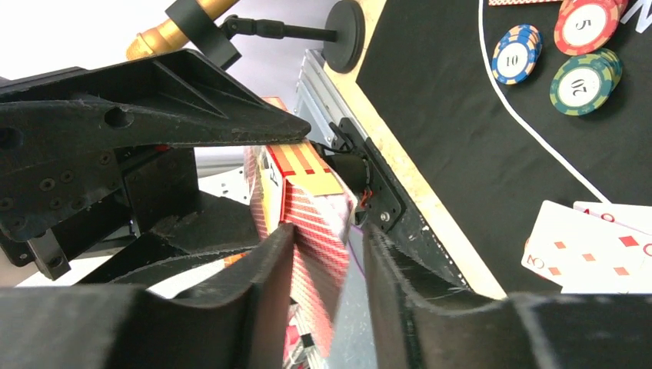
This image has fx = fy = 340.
Q1. i need the depth for the point at x=550, y=147
a. 0.440 m
b. 0.279 m
A1. b

Q2. The point at x=431, y=263 and the point at x=617, y=191: distance?
a. 0.215 m
b. 0.430 m
A2. a

Q3. camera to the point at x=414, y=221 distance pls
a. 0.285 m
b. 0.438 m
c. 0.186 m
d. 0.121 m
A3. b

Q4. Give the depth of the point at x=431, y=263 relative to the camera.
a. 0.417 m
b. 0.653 m
A4. a

Q5. Give me the range from the camera to the point at x=134, y=271.
a. 0.171 m
b. 0.428 m
c. 0.108 m
d. 0.270 m
A5. a

Q6. What's the camera depth reading for the point at x=131, y=242?
a. 0.090 m
b. 0.195 m
c. 0.019 m
d. 0.042 m
A6. b

